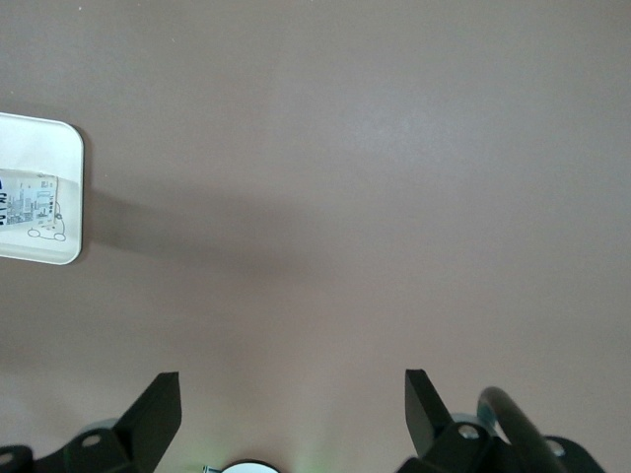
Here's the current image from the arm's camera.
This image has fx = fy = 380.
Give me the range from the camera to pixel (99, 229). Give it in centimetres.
59.6 cm
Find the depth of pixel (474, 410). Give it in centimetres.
64.7 cm
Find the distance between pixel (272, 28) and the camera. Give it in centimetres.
52.9 cm
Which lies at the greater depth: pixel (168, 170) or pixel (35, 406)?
pixel (35, 406)
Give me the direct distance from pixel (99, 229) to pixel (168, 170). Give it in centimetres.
14.9 cm
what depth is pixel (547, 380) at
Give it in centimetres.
63.2 cm
